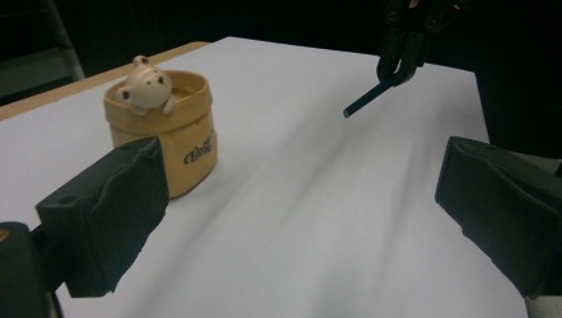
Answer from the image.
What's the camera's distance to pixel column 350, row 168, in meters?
Estimated at 0.26 meters.

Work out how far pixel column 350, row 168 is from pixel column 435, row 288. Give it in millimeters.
Around 119 millimeters.

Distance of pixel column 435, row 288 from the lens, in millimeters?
I'd say 168 millimeters.

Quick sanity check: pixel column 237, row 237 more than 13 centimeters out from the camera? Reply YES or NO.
YES

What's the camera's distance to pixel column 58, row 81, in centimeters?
I'd estimate 154 centimeters.

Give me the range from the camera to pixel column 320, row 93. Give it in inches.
I'd say 16 inches.

